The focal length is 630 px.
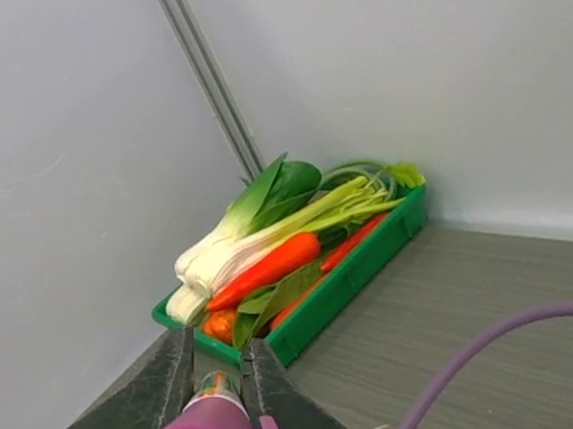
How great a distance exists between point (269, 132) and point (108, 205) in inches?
11.83

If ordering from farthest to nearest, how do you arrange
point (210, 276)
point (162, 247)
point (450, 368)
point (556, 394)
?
point (162, 247) → point (210, 276) → point (450, 368) → point (556, 394)

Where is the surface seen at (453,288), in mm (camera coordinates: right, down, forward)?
(203, 92, 783)

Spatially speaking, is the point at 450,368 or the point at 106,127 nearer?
the point at 450,368

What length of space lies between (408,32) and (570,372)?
1.397 ft

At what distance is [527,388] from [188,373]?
22.91 inches

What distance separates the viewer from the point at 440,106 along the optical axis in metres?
0.825

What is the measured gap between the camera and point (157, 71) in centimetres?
99.7

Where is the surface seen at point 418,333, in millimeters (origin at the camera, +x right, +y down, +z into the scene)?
(153, 140, 741)

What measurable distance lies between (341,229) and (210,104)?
351mm

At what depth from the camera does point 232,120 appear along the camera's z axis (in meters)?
1.084

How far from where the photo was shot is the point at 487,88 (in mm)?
771

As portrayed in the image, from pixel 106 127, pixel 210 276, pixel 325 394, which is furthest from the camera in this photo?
pixel 106 127

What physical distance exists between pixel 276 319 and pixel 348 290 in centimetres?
10.4

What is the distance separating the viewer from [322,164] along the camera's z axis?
1040mm

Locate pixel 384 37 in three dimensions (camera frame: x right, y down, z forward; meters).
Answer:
(0.120, -0.218, 0.815)

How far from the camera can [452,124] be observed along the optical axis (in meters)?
0.831

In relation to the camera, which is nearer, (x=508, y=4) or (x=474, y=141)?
(x=508, y=4)

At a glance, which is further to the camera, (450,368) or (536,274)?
(536,274)

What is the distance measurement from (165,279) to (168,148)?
0.708 ft

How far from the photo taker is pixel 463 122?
819mm

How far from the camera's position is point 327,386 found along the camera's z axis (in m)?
0.723

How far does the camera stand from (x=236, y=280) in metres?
0.804
